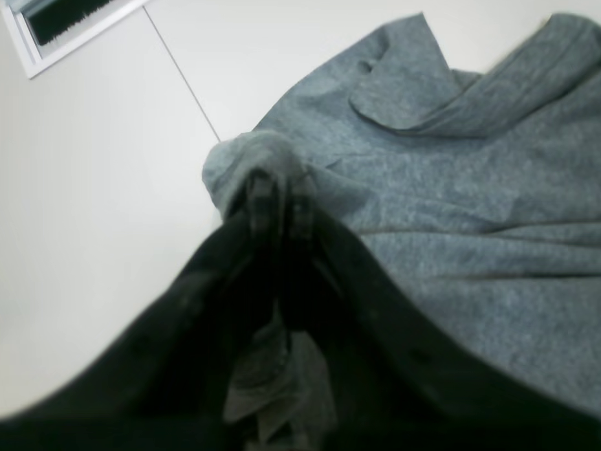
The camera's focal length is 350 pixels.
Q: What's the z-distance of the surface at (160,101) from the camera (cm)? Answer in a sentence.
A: The estimated depth of the surface at (160,101) from the camera is 29.2 cm.
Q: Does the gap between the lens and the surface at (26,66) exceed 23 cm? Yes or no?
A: Yes
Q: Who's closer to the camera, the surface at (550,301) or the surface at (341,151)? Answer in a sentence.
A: Weighing the surface at (550,301) against the surface at (341,151) for camera distance, the nearer is the surface at (550,301).
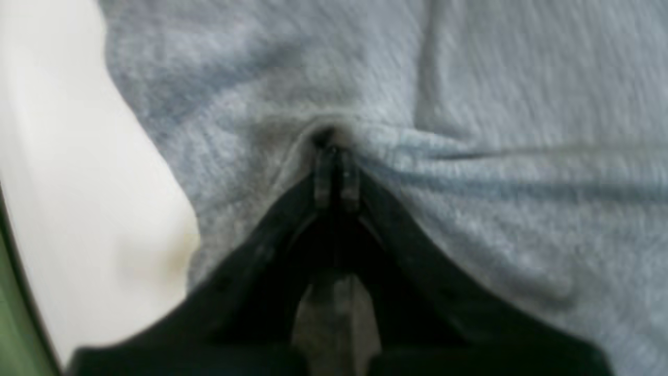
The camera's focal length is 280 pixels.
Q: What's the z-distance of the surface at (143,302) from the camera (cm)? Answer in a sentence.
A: The estimated depth of the surface at (143,302) from the camera is 16.1 cm.
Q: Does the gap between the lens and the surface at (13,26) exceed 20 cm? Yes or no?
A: No
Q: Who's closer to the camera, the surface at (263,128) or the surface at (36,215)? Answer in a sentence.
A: Weighing the surface at (263,128) against the surface at (36,215) for camera distance, the nearer is the surface at (263,128).
